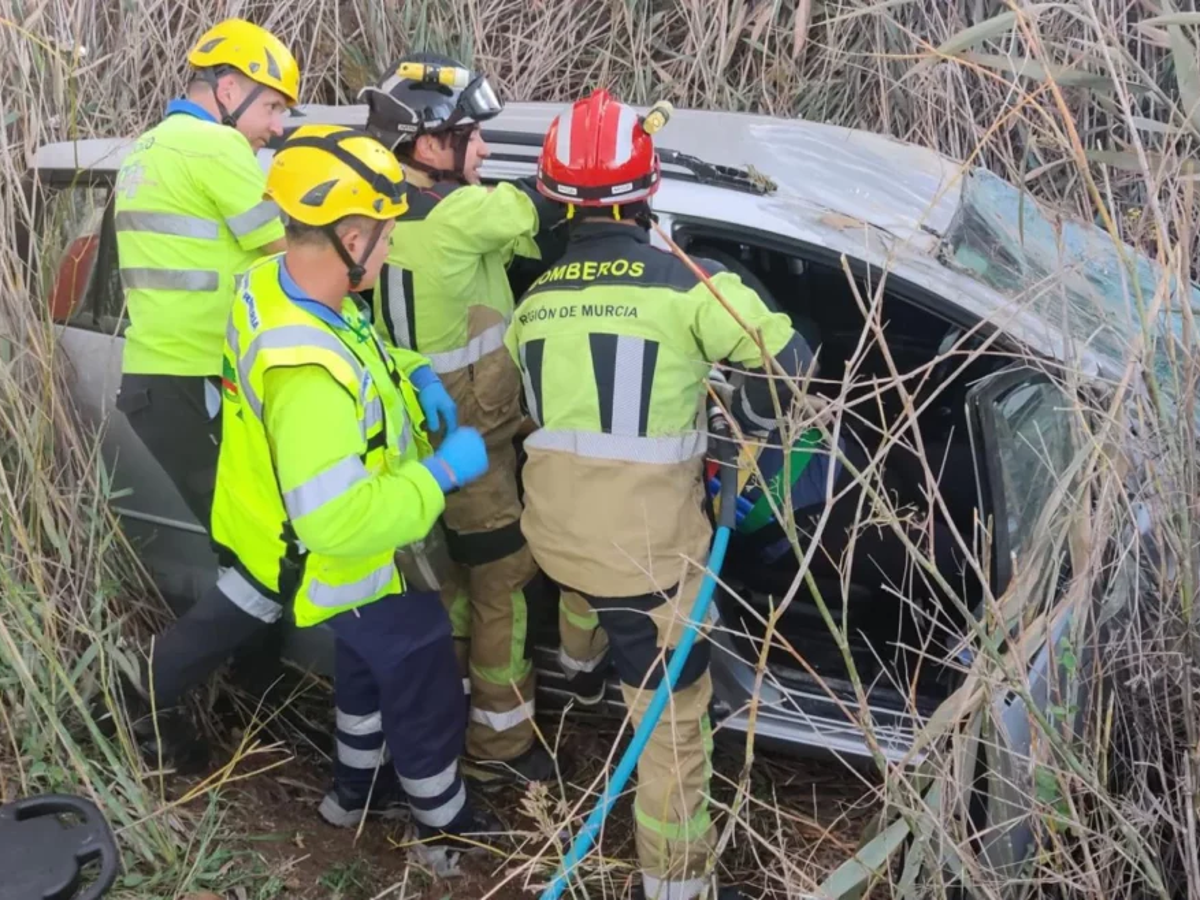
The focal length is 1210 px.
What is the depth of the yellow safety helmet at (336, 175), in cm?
241.2
